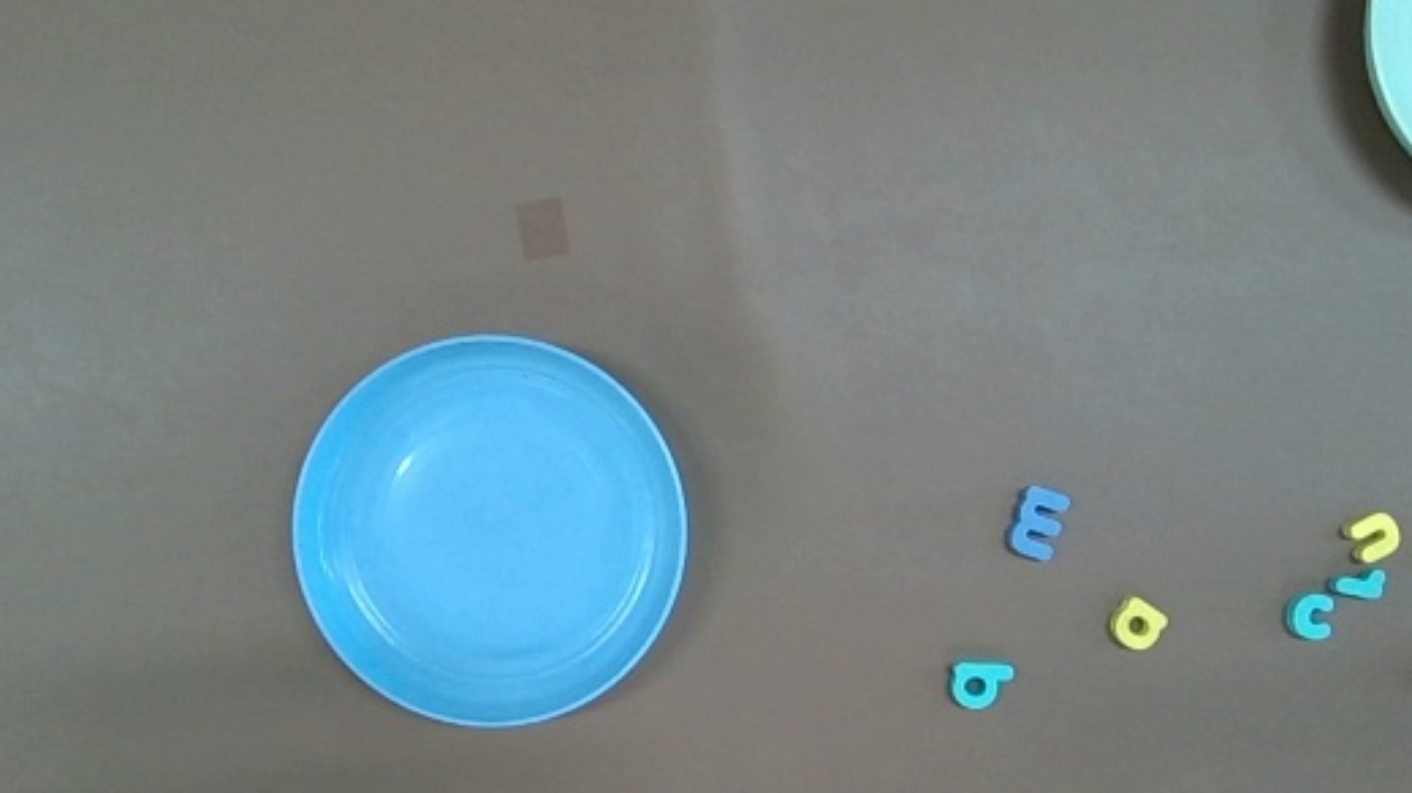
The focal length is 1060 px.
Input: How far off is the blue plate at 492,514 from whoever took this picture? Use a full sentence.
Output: Looking through the camera, the blue plate at 492,514 is about 0.546 metres away.
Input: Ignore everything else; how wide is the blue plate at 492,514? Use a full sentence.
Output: The blue plate at 492,514 has a width of 0.196 metres.
